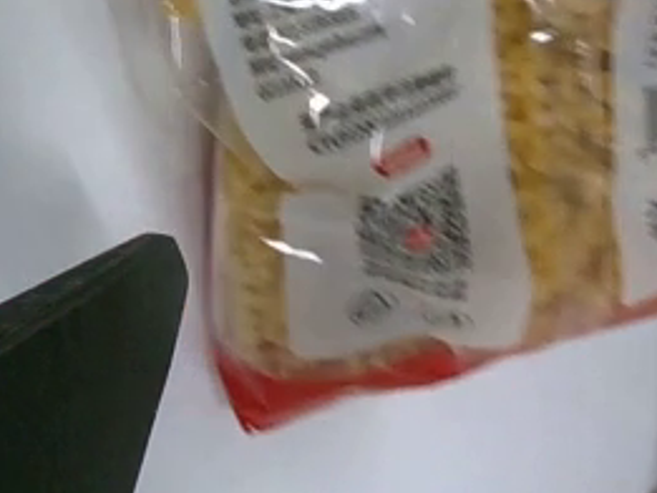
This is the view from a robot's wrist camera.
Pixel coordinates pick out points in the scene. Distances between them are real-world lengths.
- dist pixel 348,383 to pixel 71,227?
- 68 mm
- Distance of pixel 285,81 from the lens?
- 172 mm
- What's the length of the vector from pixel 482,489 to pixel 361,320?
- 172 mm
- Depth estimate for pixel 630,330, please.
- 370 mm
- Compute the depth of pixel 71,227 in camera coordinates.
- 208 mm
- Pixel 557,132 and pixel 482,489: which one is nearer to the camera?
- pixel 557,132
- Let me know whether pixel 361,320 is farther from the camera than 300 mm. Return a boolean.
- false
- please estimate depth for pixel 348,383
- 227 mm
